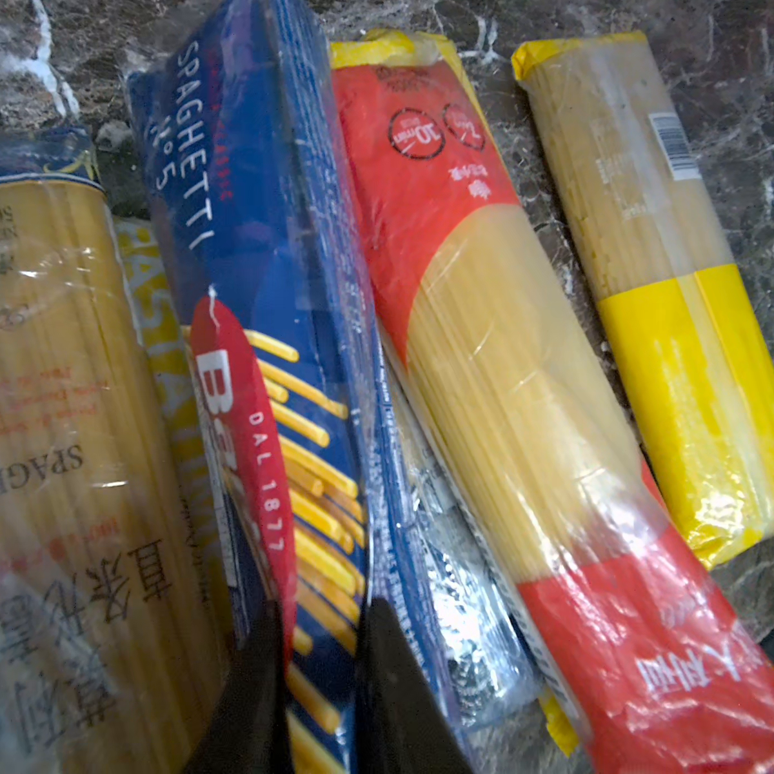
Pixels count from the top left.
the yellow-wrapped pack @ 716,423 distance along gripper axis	0.112m
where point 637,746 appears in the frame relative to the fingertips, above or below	below
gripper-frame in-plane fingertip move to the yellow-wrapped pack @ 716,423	0.190m right, 0.026m down
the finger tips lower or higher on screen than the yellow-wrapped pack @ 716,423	lower
